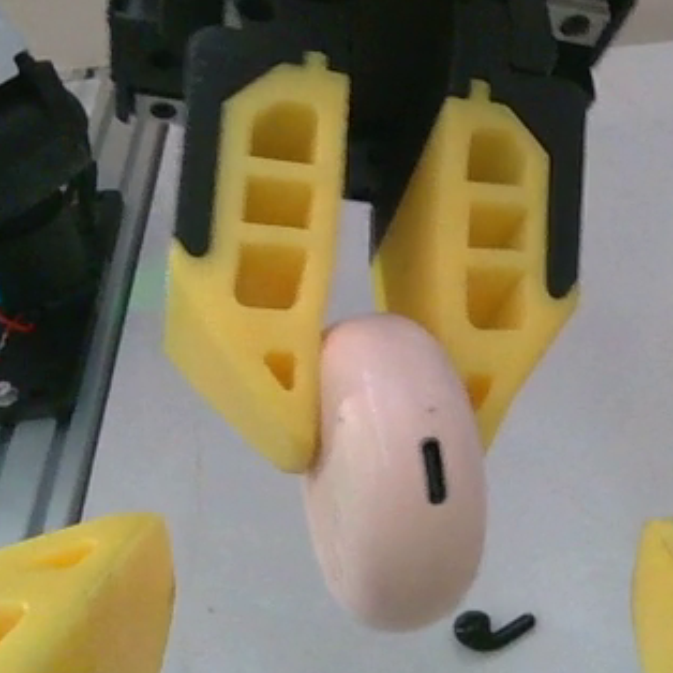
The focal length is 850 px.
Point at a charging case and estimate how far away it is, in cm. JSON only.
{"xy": [393, 481], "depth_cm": 11.1}
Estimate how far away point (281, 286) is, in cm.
13.3
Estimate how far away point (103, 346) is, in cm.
48.1
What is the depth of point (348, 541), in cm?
11.4
